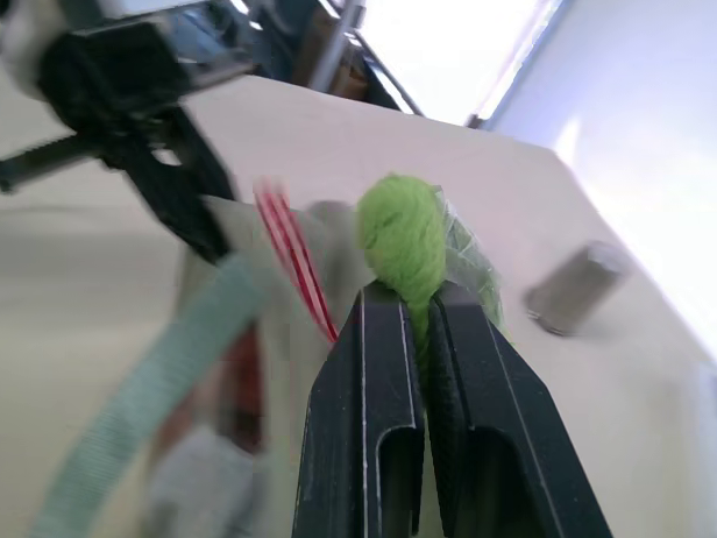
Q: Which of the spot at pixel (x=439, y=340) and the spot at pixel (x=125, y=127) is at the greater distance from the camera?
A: the spot at pixel (x=125, y=127)
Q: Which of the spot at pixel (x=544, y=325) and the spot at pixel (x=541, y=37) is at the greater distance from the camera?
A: the spot at pixel (x=541, y=37)
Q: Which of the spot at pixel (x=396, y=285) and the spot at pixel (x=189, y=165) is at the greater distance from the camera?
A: the spot at pixel (x=189, y=165)
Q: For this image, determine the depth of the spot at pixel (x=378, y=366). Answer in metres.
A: ~0.066 m
